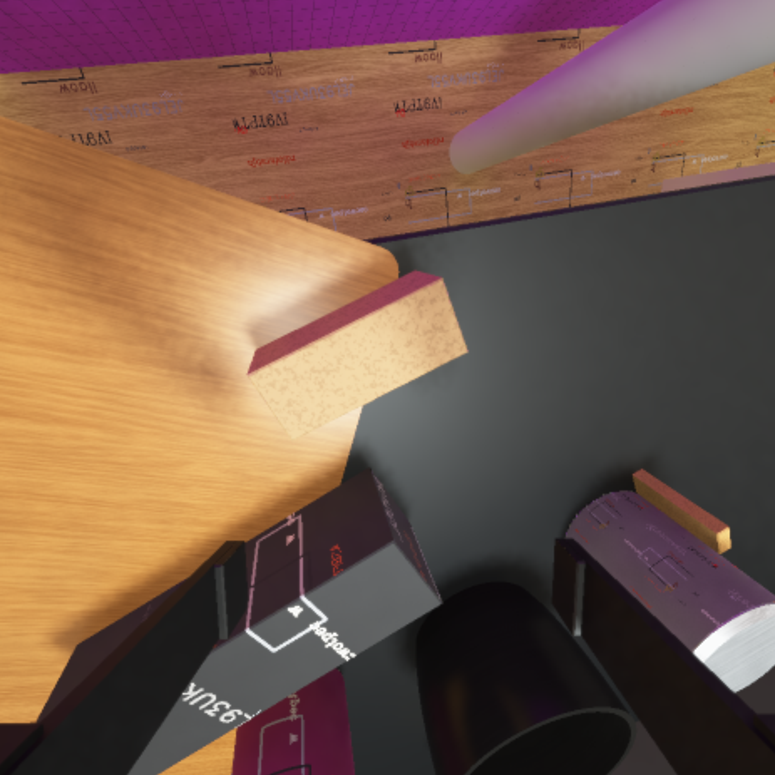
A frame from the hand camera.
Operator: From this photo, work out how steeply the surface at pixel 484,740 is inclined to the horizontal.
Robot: 89 degrees
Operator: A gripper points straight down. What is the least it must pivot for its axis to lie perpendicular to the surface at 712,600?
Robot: 90 degrees
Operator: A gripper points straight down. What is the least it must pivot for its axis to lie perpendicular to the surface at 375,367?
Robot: 0 degrees
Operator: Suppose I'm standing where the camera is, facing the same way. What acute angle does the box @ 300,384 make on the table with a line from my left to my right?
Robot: 24 degrees
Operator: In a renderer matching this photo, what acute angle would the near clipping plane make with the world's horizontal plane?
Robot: 23 degrees
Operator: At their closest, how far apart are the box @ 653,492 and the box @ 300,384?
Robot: 19.2 cm
